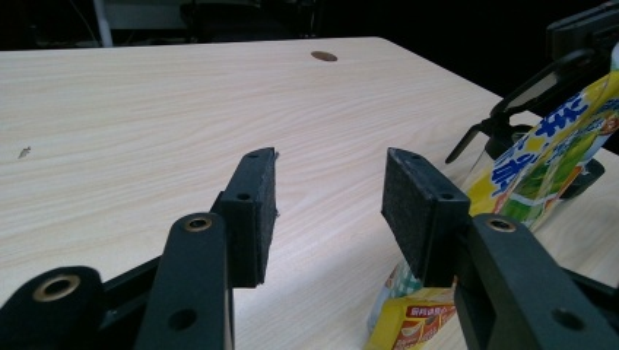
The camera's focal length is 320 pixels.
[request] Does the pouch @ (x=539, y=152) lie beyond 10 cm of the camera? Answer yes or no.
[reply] Yes
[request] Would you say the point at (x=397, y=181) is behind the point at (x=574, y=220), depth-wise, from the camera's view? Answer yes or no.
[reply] No
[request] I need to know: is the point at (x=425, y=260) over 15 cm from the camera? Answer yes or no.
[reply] No
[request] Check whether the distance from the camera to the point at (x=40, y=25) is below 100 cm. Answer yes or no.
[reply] No
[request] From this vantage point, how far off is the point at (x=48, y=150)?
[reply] I'd estimate 26.6 cm.
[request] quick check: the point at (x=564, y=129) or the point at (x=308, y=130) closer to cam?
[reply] The point at (x=564, y=129), I think.
